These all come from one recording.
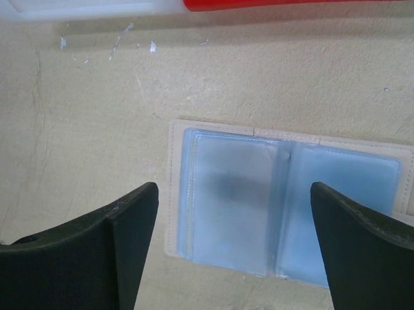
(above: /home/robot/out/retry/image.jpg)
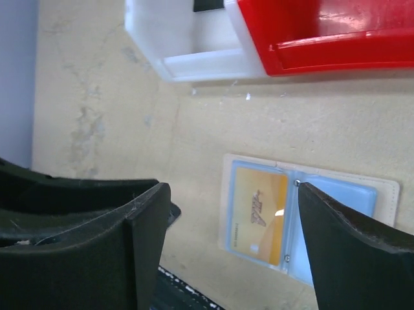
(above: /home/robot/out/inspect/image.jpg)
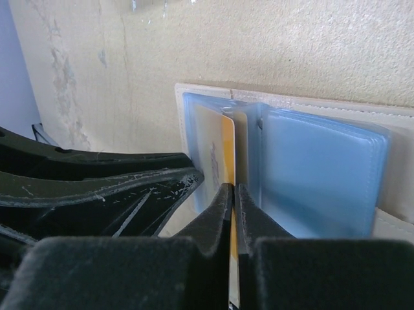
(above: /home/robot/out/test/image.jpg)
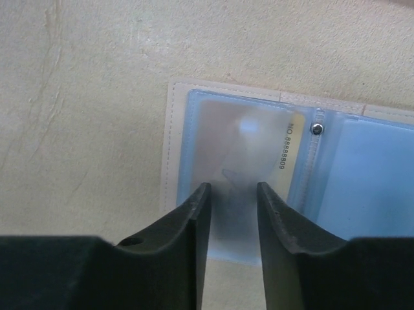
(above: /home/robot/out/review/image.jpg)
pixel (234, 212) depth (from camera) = 16 cm
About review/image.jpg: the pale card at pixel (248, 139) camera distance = 15 cm
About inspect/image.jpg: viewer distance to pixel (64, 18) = 49 cm
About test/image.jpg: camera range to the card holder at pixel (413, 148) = 10 cm
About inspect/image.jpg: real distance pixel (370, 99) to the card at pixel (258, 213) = 14 cm
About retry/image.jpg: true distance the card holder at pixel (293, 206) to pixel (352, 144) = 5 cm
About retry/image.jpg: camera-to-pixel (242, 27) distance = 18 cm
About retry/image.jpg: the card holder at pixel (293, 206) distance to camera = 18 cm
